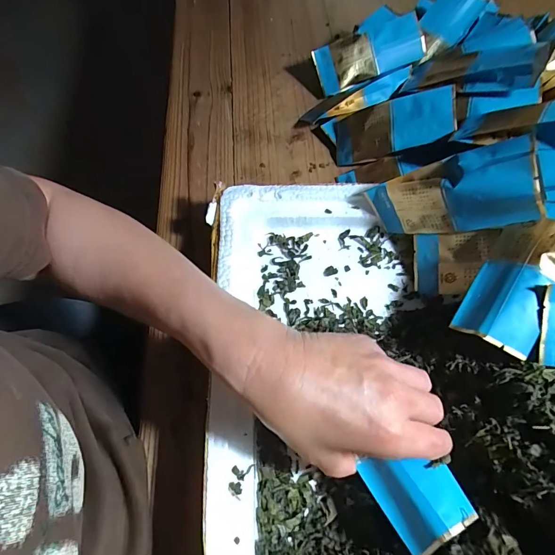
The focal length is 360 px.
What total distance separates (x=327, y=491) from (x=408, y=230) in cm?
23.3

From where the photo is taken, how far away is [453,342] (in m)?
0.28

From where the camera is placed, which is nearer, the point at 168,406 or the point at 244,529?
the point at 244,529

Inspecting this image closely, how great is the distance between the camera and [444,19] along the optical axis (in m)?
0.45

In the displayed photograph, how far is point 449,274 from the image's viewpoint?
0.32 m

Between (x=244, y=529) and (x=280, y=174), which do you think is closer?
(x=244, y=529)

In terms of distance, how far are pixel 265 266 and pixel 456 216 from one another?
17.2 cm

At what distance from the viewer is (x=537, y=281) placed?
9.94 inches

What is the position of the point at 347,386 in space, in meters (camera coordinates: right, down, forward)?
(0.039, 0.060, 0.201)

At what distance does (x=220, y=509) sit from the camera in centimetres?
23.7

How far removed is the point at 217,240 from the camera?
1.100ft

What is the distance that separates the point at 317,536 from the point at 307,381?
0.13 metres

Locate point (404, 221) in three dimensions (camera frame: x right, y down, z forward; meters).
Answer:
(0.119, -0.052, 0.339)

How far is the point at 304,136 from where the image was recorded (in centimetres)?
46.1

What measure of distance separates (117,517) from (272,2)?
2.302 feet

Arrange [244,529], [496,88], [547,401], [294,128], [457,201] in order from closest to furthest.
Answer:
[547,401] < [244,529] < [457,201] < [496,88] < [294,128]

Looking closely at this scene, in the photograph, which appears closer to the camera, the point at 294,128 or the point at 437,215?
the point at 437,215

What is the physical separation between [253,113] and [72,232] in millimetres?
320

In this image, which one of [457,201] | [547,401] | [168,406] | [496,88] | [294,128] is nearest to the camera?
[547,401]

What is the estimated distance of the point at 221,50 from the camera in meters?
0.63

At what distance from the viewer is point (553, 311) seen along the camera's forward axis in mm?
244

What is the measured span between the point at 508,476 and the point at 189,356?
249mm

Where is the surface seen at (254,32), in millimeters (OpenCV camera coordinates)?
(-36, -385, 571)
